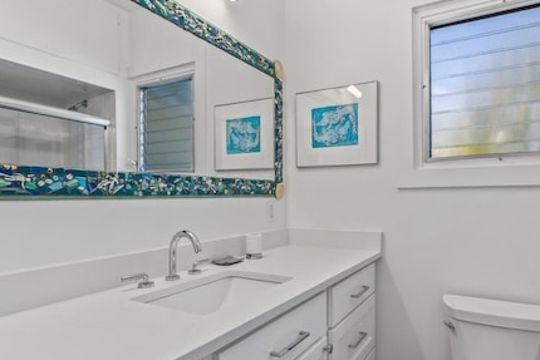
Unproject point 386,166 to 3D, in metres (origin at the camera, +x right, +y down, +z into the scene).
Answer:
(0.62, -0.07, 1.75)

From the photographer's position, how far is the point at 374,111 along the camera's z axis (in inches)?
69.9

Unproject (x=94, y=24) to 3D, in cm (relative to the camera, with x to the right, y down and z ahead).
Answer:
(-55, -49, 122)

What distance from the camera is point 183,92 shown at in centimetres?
150

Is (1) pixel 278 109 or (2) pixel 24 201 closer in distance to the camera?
(2) pixel 24 201

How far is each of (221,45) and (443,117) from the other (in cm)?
115

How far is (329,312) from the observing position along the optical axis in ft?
4.00

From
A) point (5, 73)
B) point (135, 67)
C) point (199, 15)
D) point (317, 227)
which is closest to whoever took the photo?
point (5, 73)

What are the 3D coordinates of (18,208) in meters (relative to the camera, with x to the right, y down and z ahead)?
(-0.66, 0.08, 1.02)

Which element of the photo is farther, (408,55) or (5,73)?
(408,55)

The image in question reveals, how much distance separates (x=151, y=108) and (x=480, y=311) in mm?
1541

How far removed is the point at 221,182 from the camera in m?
1.65

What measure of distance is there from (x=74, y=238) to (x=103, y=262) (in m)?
0.11

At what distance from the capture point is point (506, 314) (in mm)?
1246

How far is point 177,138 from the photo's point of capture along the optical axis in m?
1.47

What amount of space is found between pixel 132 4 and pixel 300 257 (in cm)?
120

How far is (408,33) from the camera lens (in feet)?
5.63

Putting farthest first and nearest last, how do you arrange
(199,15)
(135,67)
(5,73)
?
(199,15) > (135,67) > (5,73)

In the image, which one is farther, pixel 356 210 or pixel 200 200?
pixel 356 210

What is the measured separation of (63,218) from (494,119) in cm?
177

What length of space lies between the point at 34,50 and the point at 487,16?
6.01ft

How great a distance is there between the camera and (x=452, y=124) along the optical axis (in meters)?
1.64

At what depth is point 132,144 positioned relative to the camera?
129 centimetres
